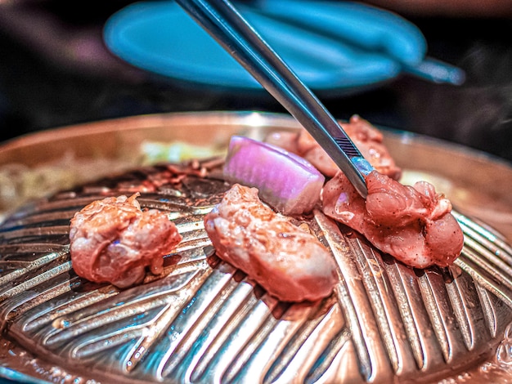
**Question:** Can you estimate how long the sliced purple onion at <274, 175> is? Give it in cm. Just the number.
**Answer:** 4.5

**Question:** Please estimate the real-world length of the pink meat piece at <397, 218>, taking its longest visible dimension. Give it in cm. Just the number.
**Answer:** 6.1

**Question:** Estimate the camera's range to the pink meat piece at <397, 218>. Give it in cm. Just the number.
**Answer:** 29.2

